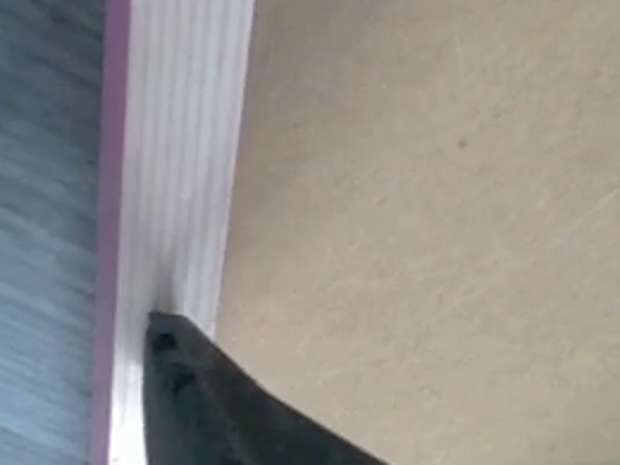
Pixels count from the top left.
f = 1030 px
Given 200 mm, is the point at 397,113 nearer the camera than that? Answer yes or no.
yes
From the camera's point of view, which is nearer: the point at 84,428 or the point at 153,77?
the point at 153,77
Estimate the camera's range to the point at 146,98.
146 mm
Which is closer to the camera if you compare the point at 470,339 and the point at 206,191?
the point at 206,191
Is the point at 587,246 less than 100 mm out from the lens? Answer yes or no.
no
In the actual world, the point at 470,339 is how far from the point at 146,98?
80 mm
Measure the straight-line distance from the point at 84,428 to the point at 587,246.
92 mm
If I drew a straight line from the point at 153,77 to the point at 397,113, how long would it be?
39 mm
